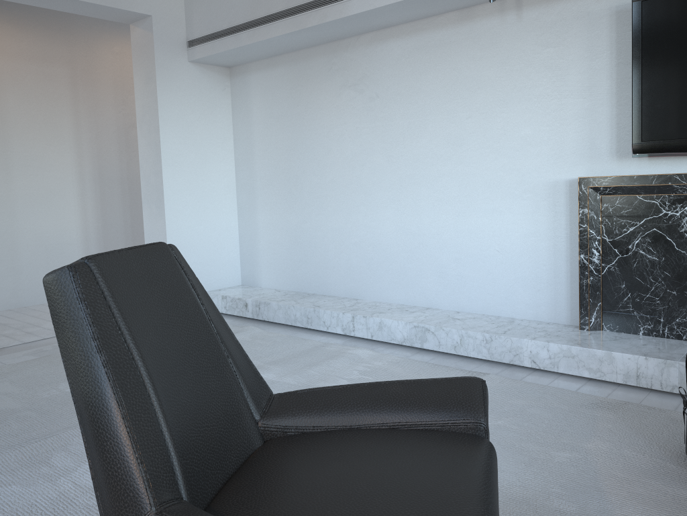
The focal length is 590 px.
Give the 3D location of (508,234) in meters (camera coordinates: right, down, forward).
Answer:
(0.91, 0.00, 3.29)

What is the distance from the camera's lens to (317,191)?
13.8 ft

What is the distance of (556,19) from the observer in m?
3.02

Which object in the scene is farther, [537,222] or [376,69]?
[376,69]

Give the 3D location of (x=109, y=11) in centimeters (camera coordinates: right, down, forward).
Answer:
(-160, -152, 406)

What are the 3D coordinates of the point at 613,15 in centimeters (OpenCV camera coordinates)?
(129, -104, 284)

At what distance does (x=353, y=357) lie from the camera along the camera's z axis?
3.18m

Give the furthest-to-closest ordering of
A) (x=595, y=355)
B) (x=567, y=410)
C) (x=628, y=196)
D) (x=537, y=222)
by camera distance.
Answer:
(x=537, y=222) > (x=628, y=196) > (x=595, y=355) > (x=567, y=410)

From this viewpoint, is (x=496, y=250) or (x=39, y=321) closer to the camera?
(x=496, y=250)

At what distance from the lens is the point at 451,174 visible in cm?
349

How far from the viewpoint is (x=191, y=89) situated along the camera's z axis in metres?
4.45

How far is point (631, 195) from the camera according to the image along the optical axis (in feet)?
9.27

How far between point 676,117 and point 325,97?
2.20 m

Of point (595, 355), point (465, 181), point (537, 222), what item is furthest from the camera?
point (465, 181)

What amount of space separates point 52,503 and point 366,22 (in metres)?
2.90

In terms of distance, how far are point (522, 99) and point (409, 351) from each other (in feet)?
4.88

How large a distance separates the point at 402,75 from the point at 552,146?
1056 mm

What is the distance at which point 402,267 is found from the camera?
3783 mm

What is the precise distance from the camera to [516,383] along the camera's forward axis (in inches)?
106

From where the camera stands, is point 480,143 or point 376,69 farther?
point 376,69

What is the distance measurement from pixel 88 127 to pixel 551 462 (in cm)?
497

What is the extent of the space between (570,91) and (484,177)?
2.10ft

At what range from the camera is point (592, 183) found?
2.90 metres
